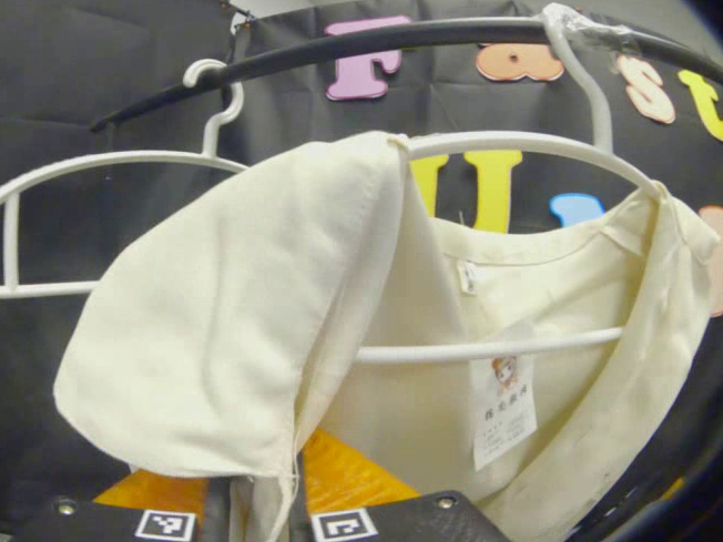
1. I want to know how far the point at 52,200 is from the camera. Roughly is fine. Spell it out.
Fifty-six centimetres.
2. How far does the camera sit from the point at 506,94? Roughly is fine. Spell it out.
Eighty centimetres.
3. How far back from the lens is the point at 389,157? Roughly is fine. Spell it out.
Nine centimetres.
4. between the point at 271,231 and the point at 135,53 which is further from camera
The point at 135,53.
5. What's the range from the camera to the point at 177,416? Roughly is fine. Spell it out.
Seven centimetres.
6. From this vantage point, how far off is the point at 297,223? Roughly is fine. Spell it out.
Eight centimetres.
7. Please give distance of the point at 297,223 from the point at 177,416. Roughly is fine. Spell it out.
Six centimetres.
